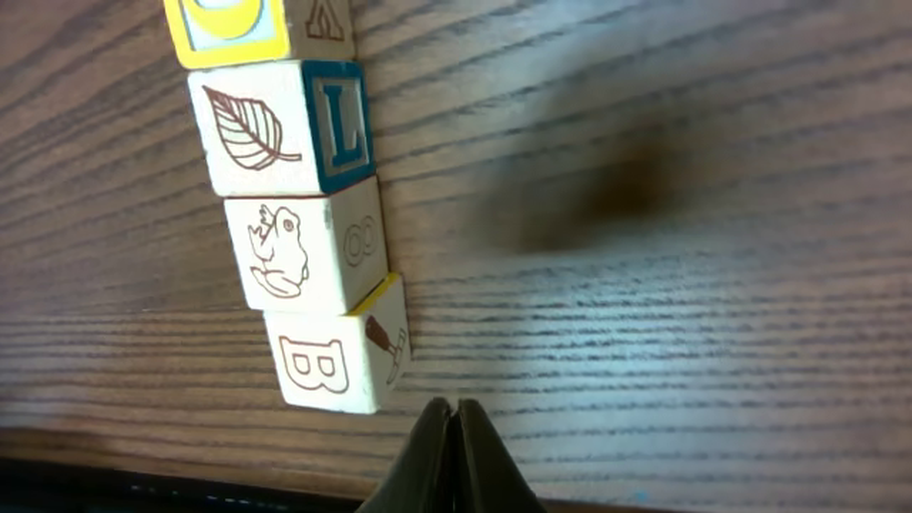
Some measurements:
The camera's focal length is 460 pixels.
[INFO] the frog block at pixel <308, 241> grasp width (cm): 3.9
[INFO] distance from the yellow-faced block at pixel <230, 33> to the frog block at pixel <308, 241> (cm): 4.8
[INFO] the yellow-faced block at pixel <230, 33> distance from viewpoint (cm): 9.7
